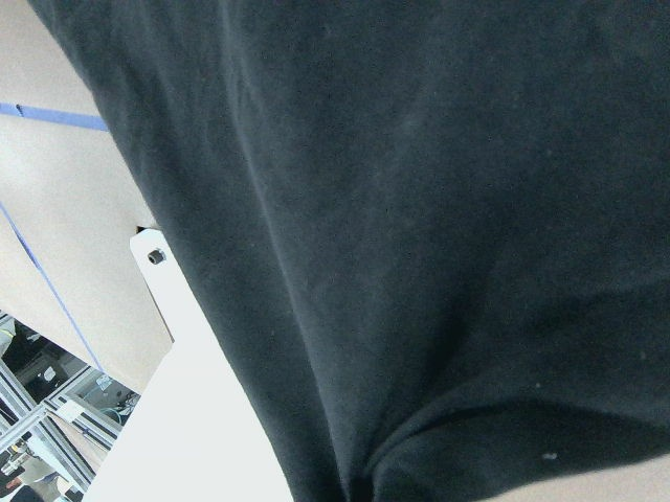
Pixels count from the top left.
Q1. Tell me how far into the scene the surface at x=401, y=134 sits, measured from the camera. A rough figure will do. Write numbers in words.
A1. Seven inches.

Q2. Can you estimate how far the surface at x=111, y=252 is from the surface at x=154, y=254? A rough figure will do. Write numbers in words.
A2. Four inches.

Q3. farther from camera: the surface at x=586, y=109 than the surface at x=154, y=254? Reply YES or NO.
A3. NO.

Q4. Determine whether the surface at x=88, y=345 is positioned farther from the camera than the surface at x=641, y=381. Reply YES or NO.
A4. YES.

Q5. Camera distance of the surface at x=378, y=47? A rough figure will do. Write numbers in words.
A5. Seven inches.

Q6. What is the distance between the surface at x=88, y=345 and the surface at x=378, y=47, measured point to point? A rough figure will do. Write numbers in words.
A6. Twenty-four inches.

